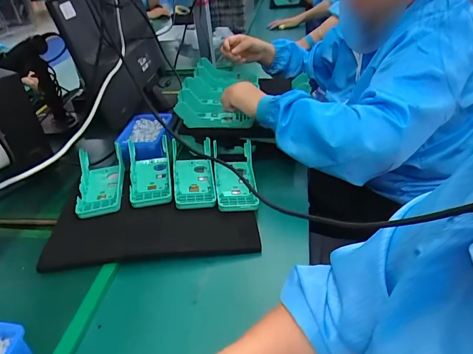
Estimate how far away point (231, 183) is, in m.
0.668
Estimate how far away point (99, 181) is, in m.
0.645
